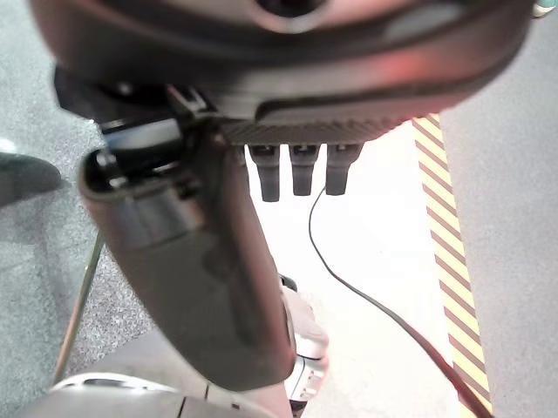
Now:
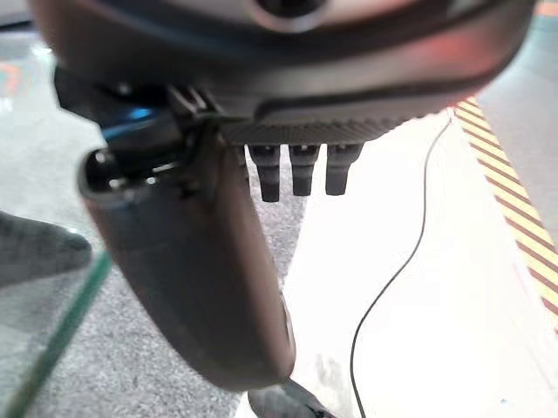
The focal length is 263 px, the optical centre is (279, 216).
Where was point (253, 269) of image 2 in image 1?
on the gripper
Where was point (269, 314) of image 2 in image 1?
on the gripper
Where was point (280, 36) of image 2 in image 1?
on the gripper
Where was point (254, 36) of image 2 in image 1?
on the gripper
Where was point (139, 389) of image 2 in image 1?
hidden
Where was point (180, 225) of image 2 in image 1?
on the gripper
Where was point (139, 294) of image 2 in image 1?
on the gripper
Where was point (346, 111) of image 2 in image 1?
on the gripper
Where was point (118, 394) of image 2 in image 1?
hidden
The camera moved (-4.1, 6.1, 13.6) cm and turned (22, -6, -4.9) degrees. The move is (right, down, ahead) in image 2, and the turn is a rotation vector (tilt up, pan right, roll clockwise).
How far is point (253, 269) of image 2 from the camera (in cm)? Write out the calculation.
Same point in image 1: it moves with the camera, so can't triangulate
Depth ≈ 7.1 cm
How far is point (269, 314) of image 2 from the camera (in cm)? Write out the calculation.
Same point in image 1: it moves with the camera, so can't triangulate
Depth ≈ 8.1 cm
